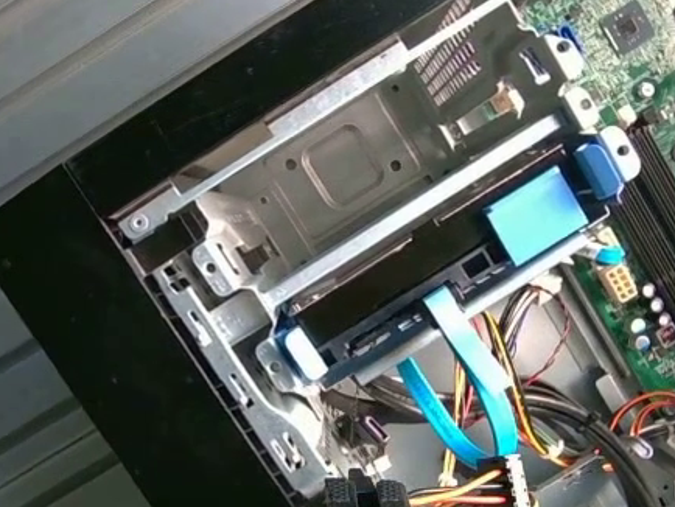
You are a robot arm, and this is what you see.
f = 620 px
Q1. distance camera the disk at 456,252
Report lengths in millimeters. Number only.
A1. 191

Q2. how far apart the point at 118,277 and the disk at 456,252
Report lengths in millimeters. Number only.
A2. 100

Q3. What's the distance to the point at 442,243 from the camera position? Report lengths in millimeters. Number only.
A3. 191

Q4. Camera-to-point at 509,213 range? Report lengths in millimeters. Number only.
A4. 186

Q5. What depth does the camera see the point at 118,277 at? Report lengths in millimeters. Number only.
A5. 169

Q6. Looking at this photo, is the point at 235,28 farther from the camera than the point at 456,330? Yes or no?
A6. yes

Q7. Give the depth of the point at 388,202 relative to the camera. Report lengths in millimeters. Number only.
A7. 340

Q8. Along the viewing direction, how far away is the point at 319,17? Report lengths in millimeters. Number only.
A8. 165

